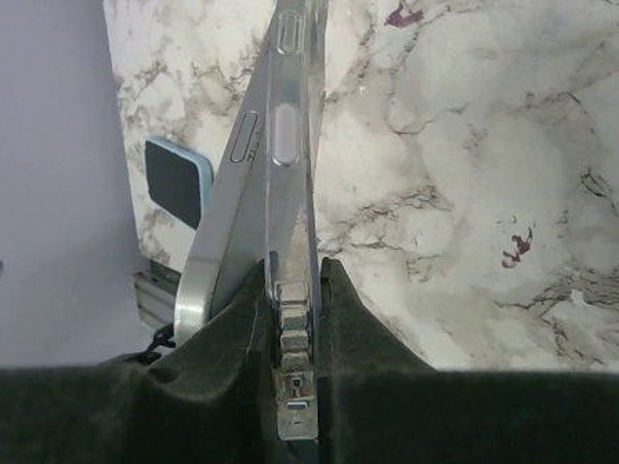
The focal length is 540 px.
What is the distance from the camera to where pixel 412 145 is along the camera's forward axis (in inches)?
11.49

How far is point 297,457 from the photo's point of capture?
46.5 centimetres

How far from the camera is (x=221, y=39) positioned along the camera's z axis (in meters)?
0.442

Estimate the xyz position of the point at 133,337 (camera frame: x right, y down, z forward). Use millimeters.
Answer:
(-250, 150, 787)

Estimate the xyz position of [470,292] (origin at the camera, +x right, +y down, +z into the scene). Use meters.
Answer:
(0.084, 0.031, 0.280)

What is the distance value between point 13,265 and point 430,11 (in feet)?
2.054

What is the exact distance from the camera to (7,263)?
0.685 metres

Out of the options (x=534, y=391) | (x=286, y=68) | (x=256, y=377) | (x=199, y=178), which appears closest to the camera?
(x=534, y=391)

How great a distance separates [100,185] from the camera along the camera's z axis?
734 mm

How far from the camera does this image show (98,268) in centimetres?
74.7

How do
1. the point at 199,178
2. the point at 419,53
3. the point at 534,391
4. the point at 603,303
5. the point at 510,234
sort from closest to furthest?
the point at 534,391
the point at 603,303
the point at 510,234
the point at 419,53
the point at 199,178

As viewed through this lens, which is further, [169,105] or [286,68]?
[169,105]

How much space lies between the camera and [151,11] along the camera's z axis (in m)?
0.551

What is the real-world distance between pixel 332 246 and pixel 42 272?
1.621 feet

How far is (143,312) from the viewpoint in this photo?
0.780m

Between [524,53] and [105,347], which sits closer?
[524,53]

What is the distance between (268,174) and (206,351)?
0.049m

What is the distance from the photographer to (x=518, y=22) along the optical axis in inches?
8.86

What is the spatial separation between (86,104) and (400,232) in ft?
1.813

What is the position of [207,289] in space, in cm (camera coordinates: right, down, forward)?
(-2.0, 1.1, 10.7)

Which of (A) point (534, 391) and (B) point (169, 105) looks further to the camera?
(B) point (169, 105)

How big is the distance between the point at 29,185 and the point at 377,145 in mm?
543

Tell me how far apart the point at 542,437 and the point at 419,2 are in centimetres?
27.2
